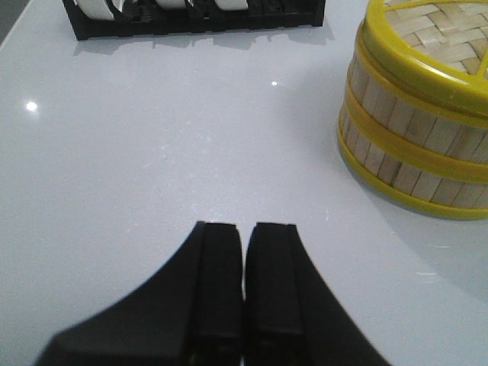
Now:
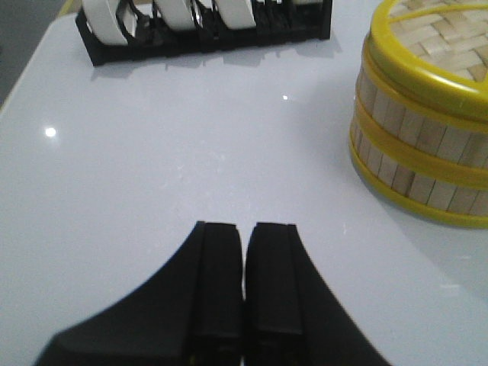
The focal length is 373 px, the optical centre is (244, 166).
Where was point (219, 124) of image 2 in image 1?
[207, 107]
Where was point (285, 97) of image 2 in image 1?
[274, 82]
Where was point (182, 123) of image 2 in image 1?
[169, 103]
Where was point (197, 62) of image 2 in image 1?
[186, 42]
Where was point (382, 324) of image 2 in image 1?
[362, 310]
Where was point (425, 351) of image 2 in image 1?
[404, 338]
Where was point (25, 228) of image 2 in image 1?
[2, 204]
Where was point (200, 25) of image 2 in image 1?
[191, 4]
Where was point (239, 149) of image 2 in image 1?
[227, 133]
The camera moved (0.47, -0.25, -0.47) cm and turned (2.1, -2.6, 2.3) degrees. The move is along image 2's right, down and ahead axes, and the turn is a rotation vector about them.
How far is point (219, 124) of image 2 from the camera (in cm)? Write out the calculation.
In image 1: (207, 107)
Lens distortion: small
Corrected for the turn = (207, 107) rotated by (-2.1, 2.6, -2.3) degrees = (222, 122)
Parallax in x = 222 − 219 = 3 px, too small to triangulate
Depth ≈ 50.5 cm
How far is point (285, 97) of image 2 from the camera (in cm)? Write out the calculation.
In image 1: (274, 82)
Lens distortion: small
Corrected for the turn = (274, 82) rotated by (-2.1, 2.6, -2.3) degrees = (288, 94)
Parallax in x = 288 − 285 = 3 px, too small to triangulate
Depth ≈ 53.4 cm
